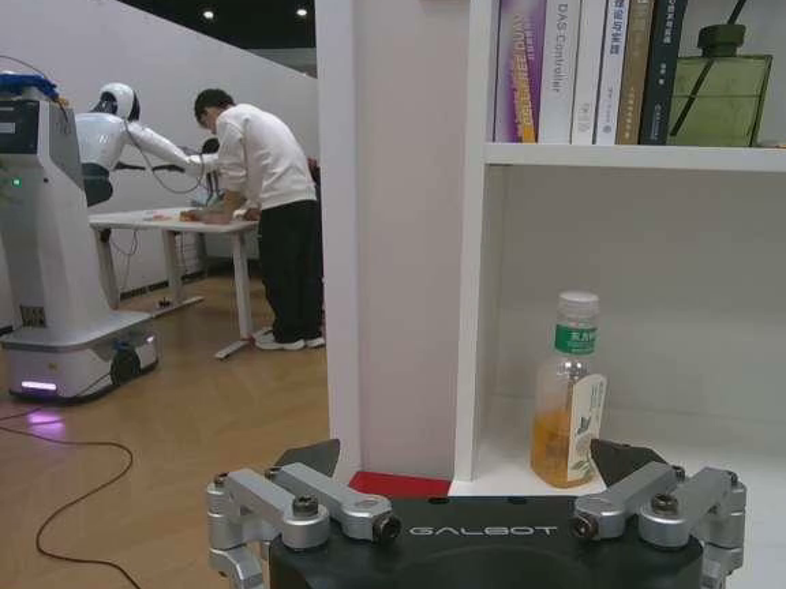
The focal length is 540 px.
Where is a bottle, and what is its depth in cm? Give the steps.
Pixel: (571, 393)
Edge pixels: (536, 386), (604, 392)
Size in pixels = sqrt((604 - 536)**2 + (392 - 386)**2) = 68 px
Actual size ~ 6.8 cm
Distance from the camera = focal length * actual size / size in pixels = 540 * 6.8 / 68 = 54.0 cm
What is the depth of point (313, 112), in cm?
645.0
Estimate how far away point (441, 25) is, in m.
0.680
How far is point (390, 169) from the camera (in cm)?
74.3
